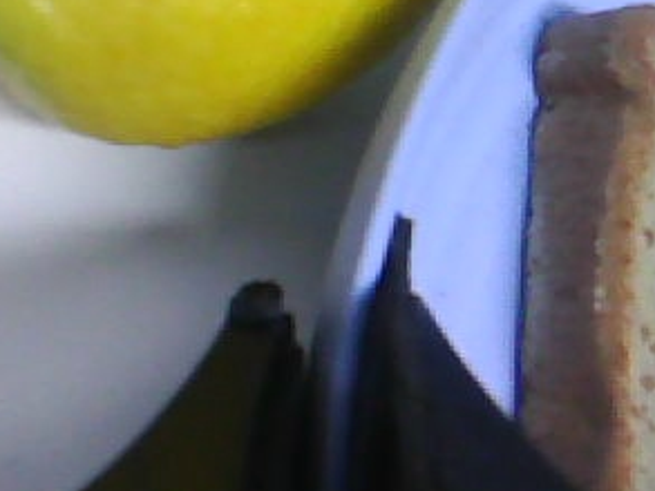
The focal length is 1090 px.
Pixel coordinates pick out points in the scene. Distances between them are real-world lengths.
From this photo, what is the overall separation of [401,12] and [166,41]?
0.114 ft

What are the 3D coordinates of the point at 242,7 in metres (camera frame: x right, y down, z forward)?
(-0.010, -0.028, 0.126)

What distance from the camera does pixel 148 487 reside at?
8.1 centimetres

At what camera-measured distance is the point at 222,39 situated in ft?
0.42

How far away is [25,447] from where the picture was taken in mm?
150

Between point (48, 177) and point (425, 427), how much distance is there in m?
0.09

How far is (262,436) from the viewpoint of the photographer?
0.10 metres

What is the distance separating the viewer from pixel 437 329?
0.11m

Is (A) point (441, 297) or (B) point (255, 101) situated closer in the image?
(B) point (255, 101)

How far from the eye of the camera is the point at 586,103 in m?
0.17

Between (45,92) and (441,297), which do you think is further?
(441,297)

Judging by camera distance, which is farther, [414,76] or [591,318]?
[591,318]

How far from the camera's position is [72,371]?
155mm

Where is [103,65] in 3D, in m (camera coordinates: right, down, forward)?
(-0.026, -0.021, 0.127)

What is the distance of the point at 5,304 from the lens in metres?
0.15

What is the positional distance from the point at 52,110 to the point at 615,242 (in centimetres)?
8.1

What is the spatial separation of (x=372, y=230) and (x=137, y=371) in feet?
0.19

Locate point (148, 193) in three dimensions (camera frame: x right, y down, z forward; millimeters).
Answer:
(-27, -8, 167)

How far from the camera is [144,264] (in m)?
0.17

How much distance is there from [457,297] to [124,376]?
4.9cm

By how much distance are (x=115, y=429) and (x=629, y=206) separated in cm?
8.0
